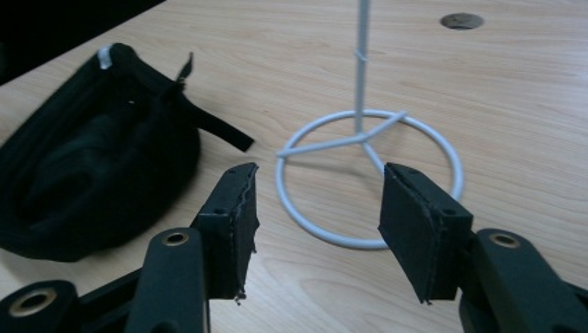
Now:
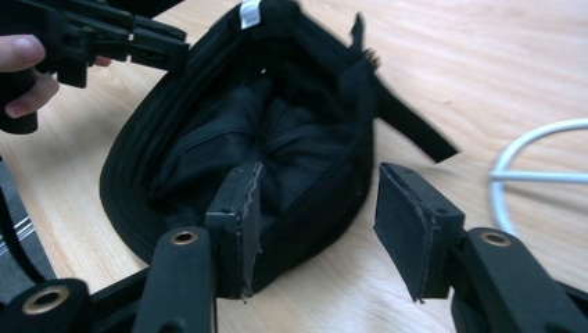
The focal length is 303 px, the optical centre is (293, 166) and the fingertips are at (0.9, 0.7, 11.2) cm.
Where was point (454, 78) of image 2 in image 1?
[274, 93]
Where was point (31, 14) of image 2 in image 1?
out of view
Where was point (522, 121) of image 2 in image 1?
[310, 117]
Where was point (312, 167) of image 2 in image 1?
[152, 165]
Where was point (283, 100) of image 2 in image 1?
[144, 122]
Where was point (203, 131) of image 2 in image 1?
[63, 149]
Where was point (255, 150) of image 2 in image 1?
[107, 160]
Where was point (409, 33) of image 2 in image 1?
[250, 64]
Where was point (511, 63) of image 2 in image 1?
[313, 79]
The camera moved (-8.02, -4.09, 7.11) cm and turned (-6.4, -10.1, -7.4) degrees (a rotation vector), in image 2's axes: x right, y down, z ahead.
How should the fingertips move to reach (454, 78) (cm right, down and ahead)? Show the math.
Same point in image 1: (274, 93)
Lens distortion: small
Without the rotation = (274, 93) rotated by (6.4, 10.1, 7.4) degrees = (340, 57)
Shift in x = 340 - 454 = -114 px
Pixels from centre = 340 - 293 = 47 px
Depth = (focal length × move right - pixels from centre × move ahead) / shift = (303 × (-8.02) - 47 × 7.11) / (-114) = (-2430.06 - 334.17) / (-114) = -2764.23 / (-114) = 24.2 cm
Right of the camera ≈ 13.0 cm
Down from the camera ≈ -7.1 cm
From the fingertips = (right, down, depth) - fingertips = (13.0, -7.1, 24.2) - (0.9, 0.7, 11.2) = (12.1, -7.8, 13.0) cm
Between the fingers? no
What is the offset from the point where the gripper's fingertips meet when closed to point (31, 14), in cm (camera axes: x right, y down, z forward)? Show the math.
Same point in image 1: out of view, so can't triangulate
Estimated depth ≈ 17.4 cm
Right of the camera ≈ -15.2 cm
Down from the camera ≈ -8.8 cm
From the fingertips = (right, down, depth) - fingertips = (-15.2, -8.8, 17.4) - (0.9, 0.7, 11.2) = (-16.1, -9.5, 6.2) cm
Between the fingers? no
